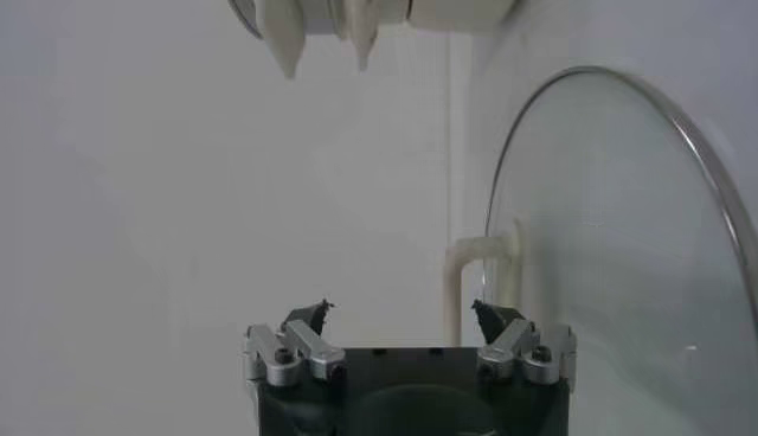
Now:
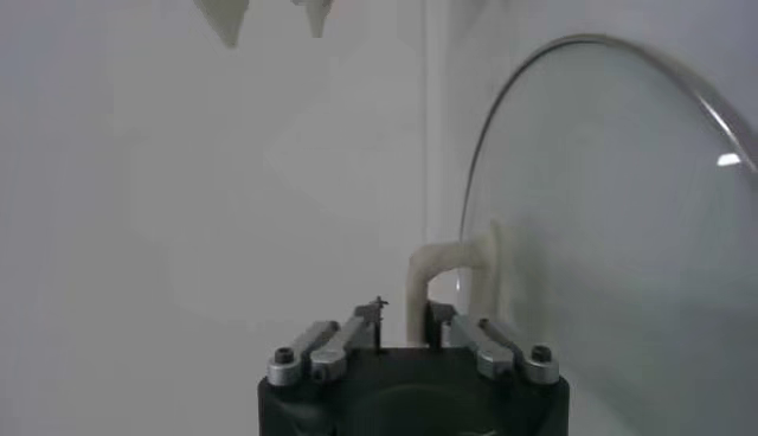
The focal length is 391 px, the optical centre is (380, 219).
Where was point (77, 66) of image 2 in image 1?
[141, 92]
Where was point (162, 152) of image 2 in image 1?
[213, 166]
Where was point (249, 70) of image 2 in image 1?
[290, 92]
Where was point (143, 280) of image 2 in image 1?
[195, 281]
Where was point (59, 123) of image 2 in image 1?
[125, 142]
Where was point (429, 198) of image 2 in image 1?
[454, 206]
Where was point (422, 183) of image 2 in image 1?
[447, 192]
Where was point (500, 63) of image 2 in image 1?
[520, 86]
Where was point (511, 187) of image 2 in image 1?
[530, 192]
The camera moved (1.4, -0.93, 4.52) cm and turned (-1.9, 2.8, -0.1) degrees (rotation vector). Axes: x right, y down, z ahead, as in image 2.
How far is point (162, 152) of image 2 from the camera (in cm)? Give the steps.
In image 1: (213, 166)
Lens distortion: small
Without the rotation = (213, 166) rotated by (1.9, -2.8, 0.1) degrees = (189, 151)
Disparity in x = 189 − 162 = 27 px
Pixels from centre = 189 − 380 = -191 px
Depth = (focal length × move right − pixels from centre × move ahead) / disparity = (391 × 1.4 − (-191) × 4.52) / 27 = (547.4 − (-863.32)) / 27 = 1410.72 / 27 = 52.2 cm
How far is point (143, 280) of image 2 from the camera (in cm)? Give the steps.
In image 1: (195, 281)
Lens distortion: small
Without the rotation = (195, 281) rotated by (1.9, -2.8, 0.1) degrees = (172, 269)
Disparity in x = 172 − 143 = 29 px
Pixels from centre = 172 − 380 = -208 px
Depth = (focal length × move right − pixels from centre × move ahead) / disparity = (391 × 1.4 − (-208) × 4.52) / 29 = (547.4 − (-940.16)) / 29 = 1487.56 / 29 = 51.3 cm
